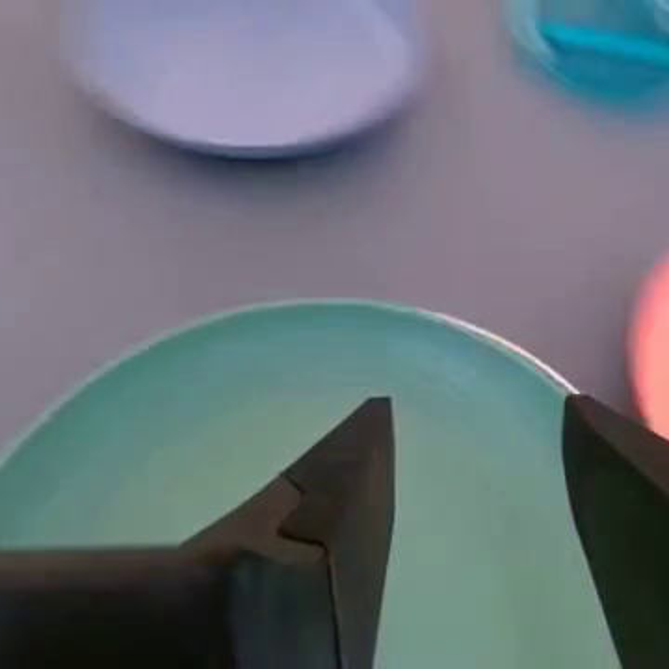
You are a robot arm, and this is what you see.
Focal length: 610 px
The off-center distance of the green plate @ x=194, y=467 from the gripper centerline is 9.3 cm to the left.
The up/down offset of the green plate @ x=194, y=467 from the tool axis, in the end effector's frame, is 6.8 cm down.
